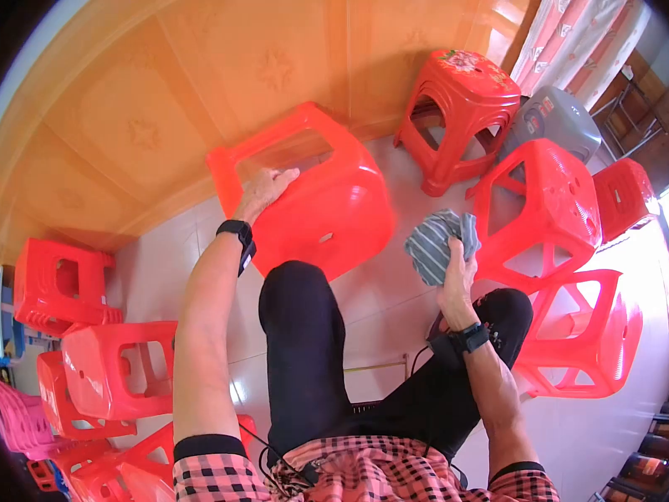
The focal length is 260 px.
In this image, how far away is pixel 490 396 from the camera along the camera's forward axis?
289 millimetres

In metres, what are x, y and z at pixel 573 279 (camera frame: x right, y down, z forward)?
(0.695, 0.076, 0.506)

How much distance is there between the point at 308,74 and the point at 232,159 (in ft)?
1.136

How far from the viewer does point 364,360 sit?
2.528 feet

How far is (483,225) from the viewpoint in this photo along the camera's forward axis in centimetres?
72.5

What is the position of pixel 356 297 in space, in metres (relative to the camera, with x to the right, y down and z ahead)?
(0.074, 0.154, 0.847)

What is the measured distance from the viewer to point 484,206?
75.2 centimetres

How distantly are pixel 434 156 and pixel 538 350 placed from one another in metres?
0.723

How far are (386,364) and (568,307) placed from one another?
81.8 centimetres

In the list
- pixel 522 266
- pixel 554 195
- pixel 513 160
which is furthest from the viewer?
pixel 522 266

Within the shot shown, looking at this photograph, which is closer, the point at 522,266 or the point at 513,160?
the point at 513,160

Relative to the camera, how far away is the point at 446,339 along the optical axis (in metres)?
0.349

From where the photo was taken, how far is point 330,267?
0.560m

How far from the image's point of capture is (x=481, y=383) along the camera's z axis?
1.002ft

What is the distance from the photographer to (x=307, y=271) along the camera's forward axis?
41.6 centimetres

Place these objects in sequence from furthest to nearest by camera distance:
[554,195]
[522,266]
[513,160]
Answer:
[522,266] > [513,160] > [554,195]

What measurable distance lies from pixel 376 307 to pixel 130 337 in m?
0.737

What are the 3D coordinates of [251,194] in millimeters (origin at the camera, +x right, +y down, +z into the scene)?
(-137, -93, 400)

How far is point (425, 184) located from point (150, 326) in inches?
39.53

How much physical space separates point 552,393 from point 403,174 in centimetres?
105.6

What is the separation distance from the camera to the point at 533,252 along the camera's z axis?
0.830 meters
